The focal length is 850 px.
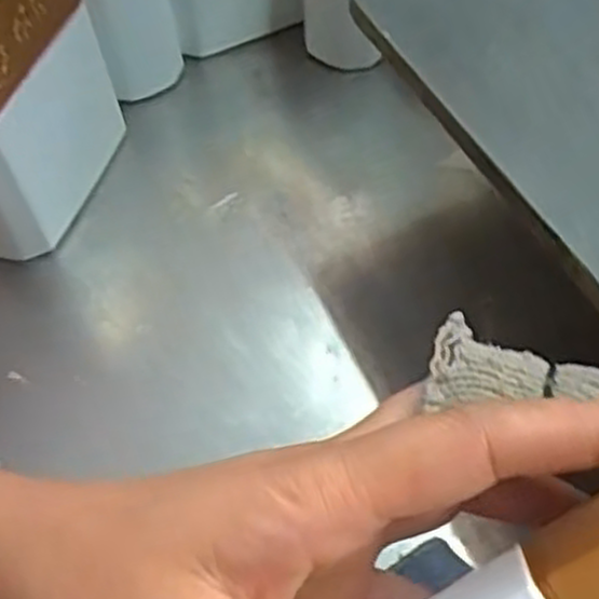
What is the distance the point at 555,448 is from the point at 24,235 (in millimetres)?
347

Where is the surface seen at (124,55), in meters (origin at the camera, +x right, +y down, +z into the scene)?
(-0.103, -0.143, 0.505)

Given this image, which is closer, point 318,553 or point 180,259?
point 318,553

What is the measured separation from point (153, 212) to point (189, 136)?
6.6 centimetres

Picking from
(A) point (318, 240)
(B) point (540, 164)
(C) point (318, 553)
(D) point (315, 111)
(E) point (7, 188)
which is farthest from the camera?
(D) point (315, 111)

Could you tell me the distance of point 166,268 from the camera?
1.484 ft

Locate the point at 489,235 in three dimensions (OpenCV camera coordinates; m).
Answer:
(0.098, -0.032, 0.440)

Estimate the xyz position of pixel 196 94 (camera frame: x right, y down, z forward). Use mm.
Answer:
(-64, -128, 538)

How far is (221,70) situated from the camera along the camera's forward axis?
21.44 inches

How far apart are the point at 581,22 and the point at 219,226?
0.208 metres

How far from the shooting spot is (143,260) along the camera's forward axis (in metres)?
0.456

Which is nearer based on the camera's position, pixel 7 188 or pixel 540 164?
pixel 540 164

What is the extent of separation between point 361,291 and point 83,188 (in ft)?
0.536

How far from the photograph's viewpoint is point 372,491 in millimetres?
173

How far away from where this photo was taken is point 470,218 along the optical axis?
1.470 feet

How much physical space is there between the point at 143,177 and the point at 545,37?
237mm

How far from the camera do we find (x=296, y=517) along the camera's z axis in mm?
173

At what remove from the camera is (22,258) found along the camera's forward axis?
0.460 m

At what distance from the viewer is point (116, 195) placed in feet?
1.589

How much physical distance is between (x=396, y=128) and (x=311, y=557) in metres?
0.365

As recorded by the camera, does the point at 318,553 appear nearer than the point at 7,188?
Yes

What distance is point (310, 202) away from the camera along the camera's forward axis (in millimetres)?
483

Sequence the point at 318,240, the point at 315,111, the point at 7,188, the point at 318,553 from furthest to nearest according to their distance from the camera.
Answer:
the point at 315,111 > the point at 318,240 > the point at 7,188 > the point at 318,553
